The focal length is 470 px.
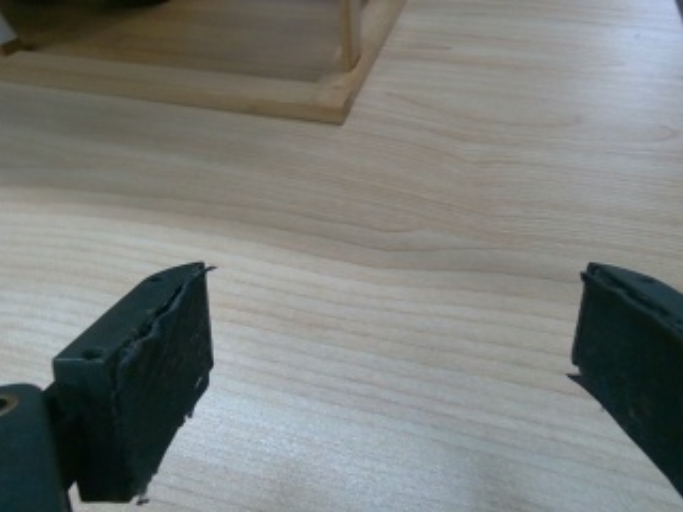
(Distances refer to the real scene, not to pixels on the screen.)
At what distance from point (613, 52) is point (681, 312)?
0.837ft

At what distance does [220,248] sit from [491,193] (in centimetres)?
11.5

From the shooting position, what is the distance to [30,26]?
0.321 metres

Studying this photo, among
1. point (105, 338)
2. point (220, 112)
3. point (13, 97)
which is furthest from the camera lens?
point (13, 97)

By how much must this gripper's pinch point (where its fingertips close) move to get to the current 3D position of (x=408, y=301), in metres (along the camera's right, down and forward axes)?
(0.012, 0.010, 0.051)

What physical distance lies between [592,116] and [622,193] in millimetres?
56

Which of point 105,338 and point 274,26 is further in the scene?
point 274,26

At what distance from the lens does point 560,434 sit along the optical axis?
131mm

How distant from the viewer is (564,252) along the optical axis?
17.3 cm

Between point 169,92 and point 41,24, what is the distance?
151 millimetres

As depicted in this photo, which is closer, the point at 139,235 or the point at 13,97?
the point at 139,235

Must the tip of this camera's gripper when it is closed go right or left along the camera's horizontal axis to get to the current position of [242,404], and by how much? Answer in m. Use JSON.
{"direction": "left", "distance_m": 0.042}

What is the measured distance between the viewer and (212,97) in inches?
9.67

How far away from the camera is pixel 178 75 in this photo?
0.258 meters

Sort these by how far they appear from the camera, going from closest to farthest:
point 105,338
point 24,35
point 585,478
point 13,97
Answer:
point 105,338, point 585,478, point 13,97, point 24,35

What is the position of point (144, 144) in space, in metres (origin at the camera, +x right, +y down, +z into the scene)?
(-0.098, -0.056, 0.233)

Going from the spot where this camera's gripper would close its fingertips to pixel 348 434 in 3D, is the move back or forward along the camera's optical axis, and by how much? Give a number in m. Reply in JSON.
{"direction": "forward", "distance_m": 0.023}

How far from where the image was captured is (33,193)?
21.4 cm

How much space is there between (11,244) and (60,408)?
0.166 m

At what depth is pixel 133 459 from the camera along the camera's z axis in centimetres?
6.5

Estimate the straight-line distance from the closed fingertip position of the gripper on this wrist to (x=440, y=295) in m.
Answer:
0.058

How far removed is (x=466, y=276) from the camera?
0.554 feet

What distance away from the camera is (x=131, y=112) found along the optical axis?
0.828 ft

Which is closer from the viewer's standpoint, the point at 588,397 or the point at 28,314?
the point at 588,397

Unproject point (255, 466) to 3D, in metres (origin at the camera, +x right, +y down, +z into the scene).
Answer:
(-0.024, 0.059, 0.131)

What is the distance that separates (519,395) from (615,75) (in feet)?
0.666

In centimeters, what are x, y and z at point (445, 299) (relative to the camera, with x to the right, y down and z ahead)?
(3.7, 1.5, 16.3)
